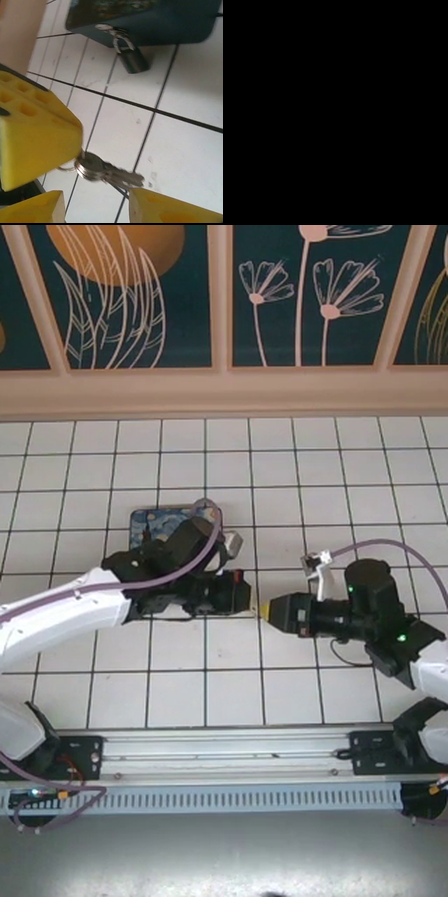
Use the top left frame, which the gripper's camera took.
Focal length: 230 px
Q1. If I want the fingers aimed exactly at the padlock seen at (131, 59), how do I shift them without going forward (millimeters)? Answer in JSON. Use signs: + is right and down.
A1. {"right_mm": 43, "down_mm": -17}

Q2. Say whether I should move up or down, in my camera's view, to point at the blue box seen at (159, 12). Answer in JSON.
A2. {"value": "up"}

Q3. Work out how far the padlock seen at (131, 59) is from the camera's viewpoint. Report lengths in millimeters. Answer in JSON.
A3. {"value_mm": 257}

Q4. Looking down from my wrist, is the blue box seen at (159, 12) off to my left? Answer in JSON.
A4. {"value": false}

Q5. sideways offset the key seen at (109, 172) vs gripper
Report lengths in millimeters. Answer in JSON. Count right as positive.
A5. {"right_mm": 7}

